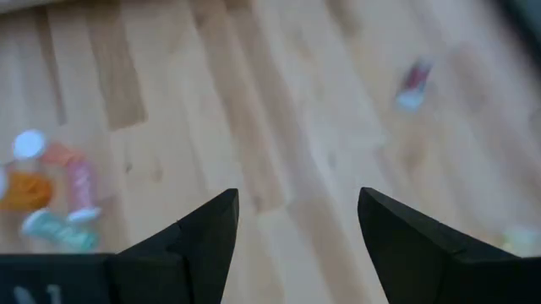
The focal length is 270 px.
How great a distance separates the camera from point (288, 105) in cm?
33.6

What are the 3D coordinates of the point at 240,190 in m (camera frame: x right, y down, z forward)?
(-0.036, 0.041, 0.307)

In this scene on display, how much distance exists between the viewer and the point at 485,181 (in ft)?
1.058

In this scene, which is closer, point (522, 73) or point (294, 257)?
point (294, 257)

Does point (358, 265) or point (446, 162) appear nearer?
point (358, 265)

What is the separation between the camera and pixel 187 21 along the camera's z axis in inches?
14.19

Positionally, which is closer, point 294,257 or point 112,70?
point 294,257

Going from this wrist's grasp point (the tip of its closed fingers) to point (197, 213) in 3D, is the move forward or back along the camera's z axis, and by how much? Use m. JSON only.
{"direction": "back", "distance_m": 0.028}

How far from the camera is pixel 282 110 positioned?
1.095 feet

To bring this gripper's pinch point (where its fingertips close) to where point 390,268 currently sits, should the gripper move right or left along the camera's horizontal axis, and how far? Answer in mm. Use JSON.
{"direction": "right", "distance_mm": 24}

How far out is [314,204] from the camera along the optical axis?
1.005 feet

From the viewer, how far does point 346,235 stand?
29.9cm

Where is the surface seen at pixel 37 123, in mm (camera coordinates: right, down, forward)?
(-276, -35, 315)

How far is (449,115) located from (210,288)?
1.218 ft

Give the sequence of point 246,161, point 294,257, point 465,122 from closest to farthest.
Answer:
point 294,257, point 246,161, point 465,122

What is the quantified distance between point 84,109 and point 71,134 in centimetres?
3.3

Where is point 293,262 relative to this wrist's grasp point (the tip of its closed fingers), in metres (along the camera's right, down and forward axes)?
(0.012, 0.097, 0.181)

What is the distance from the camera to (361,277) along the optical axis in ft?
0.948

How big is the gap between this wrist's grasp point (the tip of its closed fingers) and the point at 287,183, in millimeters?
203

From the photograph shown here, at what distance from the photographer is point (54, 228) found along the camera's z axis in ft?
0.865

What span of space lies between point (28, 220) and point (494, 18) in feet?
2.047

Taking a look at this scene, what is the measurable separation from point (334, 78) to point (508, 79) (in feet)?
0.778

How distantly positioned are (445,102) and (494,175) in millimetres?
105

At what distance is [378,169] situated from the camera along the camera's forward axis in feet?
1.051

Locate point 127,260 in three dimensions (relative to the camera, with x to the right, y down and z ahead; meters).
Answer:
(-0.022, 0.016, 0.040)

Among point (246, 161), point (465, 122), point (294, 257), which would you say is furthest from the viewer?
point (465, 122)

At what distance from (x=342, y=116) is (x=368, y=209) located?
0.256 metres
